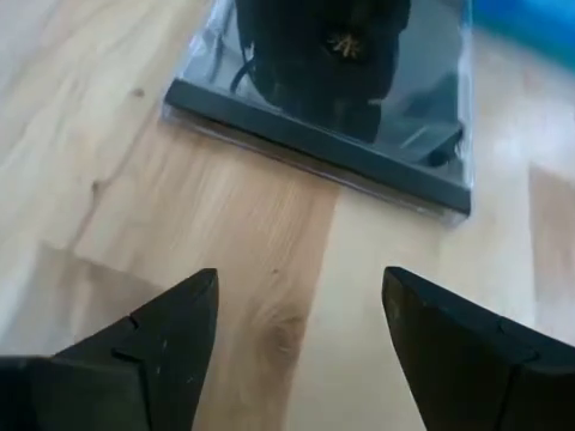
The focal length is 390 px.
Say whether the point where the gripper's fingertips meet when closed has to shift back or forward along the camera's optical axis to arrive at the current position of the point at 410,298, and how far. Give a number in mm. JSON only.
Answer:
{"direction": "back", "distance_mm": 20}

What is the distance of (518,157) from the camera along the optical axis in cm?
19.3

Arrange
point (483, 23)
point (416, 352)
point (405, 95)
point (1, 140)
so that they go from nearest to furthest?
1. point (416, 352)
2. point (1, 140)
3. point (405, 95)
4. point (483, 23)

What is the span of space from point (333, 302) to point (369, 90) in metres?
0.095

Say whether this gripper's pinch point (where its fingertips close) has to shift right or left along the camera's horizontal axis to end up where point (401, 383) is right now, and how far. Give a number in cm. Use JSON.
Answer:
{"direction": "right", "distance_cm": 3.2}

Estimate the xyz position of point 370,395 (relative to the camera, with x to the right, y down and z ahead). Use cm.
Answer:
(2.6, 5.6, 12.1)

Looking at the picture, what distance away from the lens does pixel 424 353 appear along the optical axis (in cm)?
8.4

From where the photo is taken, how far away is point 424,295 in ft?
0.283

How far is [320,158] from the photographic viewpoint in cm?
15.0

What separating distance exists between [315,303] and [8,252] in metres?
0.094

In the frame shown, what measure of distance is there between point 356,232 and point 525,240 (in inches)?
3.18

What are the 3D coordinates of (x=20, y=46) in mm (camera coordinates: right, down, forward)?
(-97, -62, 136)

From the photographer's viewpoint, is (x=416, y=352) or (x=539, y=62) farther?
(x=539, y=62)

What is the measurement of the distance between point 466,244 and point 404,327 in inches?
3.18

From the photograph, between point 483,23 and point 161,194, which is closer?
point 161,194

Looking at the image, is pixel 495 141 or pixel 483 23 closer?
pixel 495 141

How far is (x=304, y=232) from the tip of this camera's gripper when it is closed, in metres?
0.032

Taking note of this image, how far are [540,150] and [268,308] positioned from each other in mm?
167

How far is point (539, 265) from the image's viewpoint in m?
0.167

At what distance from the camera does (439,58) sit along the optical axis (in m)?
0.195

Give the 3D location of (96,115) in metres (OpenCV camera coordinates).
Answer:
(-0.067, -0.035, 0.133)

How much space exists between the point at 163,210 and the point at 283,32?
99mm

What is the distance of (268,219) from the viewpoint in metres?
0.137

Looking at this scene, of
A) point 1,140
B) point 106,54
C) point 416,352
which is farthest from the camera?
point 106,54

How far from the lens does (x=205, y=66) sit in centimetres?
15.1

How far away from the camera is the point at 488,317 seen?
0.075 m

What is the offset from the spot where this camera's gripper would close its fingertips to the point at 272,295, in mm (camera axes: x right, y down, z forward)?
(-10, 6, 16)
